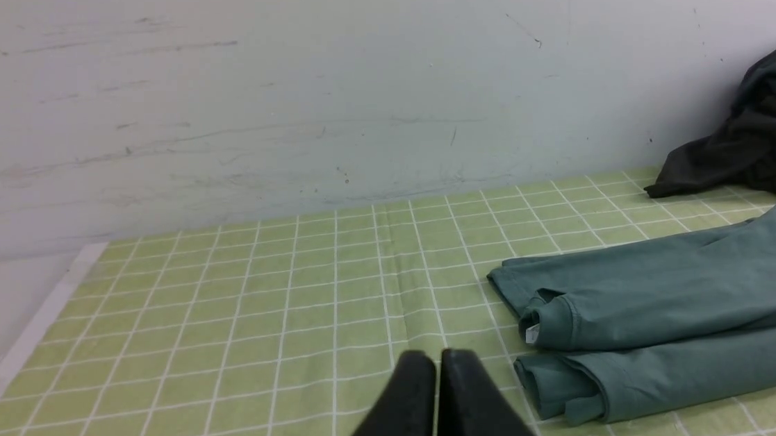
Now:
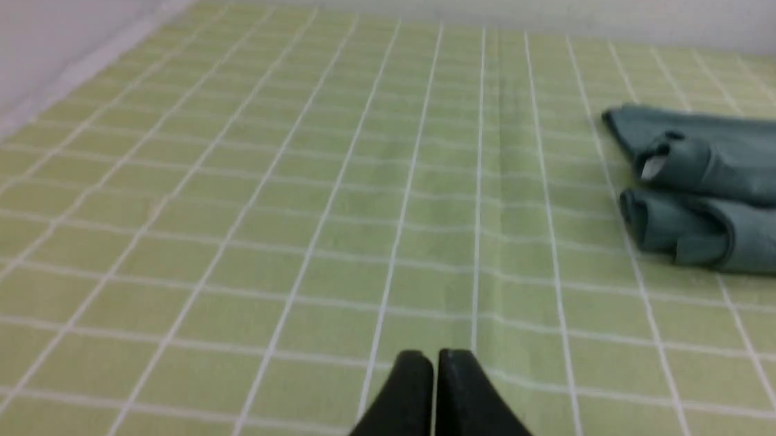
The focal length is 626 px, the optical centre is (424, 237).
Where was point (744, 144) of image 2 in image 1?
[600, 294]
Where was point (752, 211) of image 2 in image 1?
[617, 360]
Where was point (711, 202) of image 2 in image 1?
[582, 361]
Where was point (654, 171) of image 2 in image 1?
[533, 338]
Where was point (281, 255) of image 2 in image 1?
out of view
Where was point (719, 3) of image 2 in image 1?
[562, 141]
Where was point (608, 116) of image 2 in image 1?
[491, 278]
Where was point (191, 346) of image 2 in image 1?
out of view
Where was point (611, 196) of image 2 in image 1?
[508, 364]
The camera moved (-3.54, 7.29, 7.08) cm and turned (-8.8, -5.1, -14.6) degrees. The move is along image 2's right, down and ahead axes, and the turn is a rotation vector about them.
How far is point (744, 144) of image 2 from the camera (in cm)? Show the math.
Match in image 1: (600, 294)
Lens distortion: small
Corrected for the turn = (600, 294) rotated by (8.8, 5.1, 14.6) degrees = (651, 250)
Disparity in y = 250 - 144 = 106 px
Pixels from centre = 250 - 237 = 13 px
Depth = (focal length · move down - pixels from centre · move ahead) / disparity = (626 · 7.29 - 13 · 7.08) / 106 = (4563.54 - 92.04) / 106 = 4471.5 / 106 = 42.2 cm
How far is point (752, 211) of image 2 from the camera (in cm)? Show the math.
Match in image 1: (617, 360)
Lens distortion: small
Corrected for the turn = (617, 360) rotated by (8.8, 5.1, 14.6) degrees = (648, 317)
Disparity in y = 317 - 211 = 106 px
Pixels from centre = 317 - 237 = 80 px
Depth = (focal length · move down - pixels from centre · move ahead) / disparity = (626 · 7.29 - 80 · 7.08) / 106 = (4563.54 - 566.4) / 106 = 3997.14 / 106 = 37.7 cm
